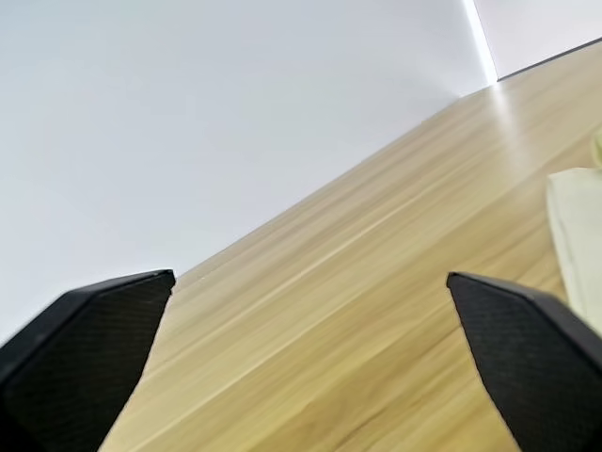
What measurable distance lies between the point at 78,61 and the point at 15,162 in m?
0.219

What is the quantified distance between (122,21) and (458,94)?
77.9 cm

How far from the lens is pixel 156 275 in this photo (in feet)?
0.291

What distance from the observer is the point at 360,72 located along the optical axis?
0.663 metres

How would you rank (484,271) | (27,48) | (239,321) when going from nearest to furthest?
(484,271), (239,321), (27,48)

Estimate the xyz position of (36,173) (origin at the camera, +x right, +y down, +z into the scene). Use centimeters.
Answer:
(-50.7, -13.2, 53.0)

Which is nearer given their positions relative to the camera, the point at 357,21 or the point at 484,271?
the point at 484,271

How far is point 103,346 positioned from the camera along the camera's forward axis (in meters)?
0.065

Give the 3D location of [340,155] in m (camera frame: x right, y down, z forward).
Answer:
(0.083, -0.215, 0.691)

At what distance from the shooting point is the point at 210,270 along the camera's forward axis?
1.875 ft

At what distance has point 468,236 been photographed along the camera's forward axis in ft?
0.877

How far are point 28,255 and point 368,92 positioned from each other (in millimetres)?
797

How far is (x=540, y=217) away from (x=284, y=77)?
567mm

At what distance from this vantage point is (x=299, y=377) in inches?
8.66

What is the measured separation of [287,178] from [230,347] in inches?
17.49

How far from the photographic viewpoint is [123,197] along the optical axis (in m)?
0.574

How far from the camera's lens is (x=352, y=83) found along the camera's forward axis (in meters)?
0.662

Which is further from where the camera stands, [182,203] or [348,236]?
[182,203]

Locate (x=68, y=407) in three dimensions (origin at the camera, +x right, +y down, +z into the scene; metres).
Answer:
(-0.046, 0.031, 0.054)

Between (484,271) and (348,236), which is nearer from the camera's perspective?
(484,271)

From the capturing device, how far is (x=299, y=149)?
658 millimetres

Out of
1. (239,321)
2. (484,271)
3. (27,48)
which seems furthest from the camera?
(27,48)

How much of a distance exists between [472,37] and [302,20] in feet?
1.515
